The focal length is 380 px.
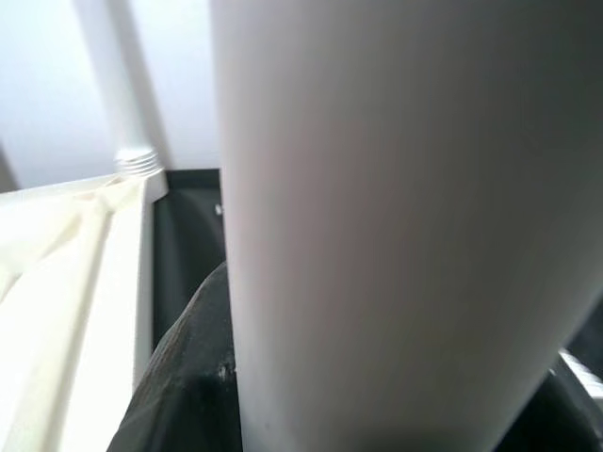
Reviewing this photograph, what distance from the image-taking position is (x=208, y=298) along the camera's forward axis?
6.8 cm

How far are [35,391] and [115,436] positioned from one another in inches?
8.80

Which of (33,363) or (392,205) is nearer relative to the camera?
(392,205)

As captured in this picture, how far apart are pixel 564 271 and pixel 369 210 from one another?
2.7 centimetres

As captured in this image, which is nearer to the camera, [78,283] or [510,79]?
[510,79]

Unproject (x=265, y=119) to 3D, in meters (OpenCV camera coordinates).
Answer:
(-0.005, -0.011, 0.044)

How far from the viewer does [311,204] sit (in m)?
0.046

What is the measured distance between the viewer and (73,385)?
22.2 cm

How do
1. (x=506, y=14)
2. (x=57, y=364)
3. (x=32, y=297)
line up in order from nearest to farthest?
1. (x=506, y=14)
2. (x=57, y=364)
3. (x=32, y=297)

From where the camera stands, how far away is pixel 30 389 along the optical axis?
22.2cm

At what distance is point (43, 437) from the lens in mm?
192

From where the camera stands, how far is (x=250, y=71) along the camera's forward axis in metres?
0.042

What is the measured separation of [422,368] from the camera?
5.5 cm

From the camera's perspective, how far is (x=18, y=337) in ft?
0.871

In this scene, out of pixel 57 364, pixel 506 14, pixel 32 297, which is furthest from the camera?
pixel 32 297

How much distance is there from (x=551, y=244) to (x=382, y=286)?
0.068ft

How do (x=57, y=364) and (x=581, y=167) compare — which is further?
(x=57, y=364)

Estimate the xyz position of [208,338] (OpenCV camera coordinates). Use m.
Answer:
(-0.015, 0.019, 0.061)

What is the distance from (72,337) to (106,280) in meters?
0.075

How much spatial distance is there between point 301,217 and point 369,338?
0.020 metres

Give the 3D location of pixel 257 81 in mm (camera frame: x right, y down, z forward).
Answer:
(-5, -15, 42)

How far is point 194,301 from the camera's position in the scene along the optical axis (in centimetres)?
6.9
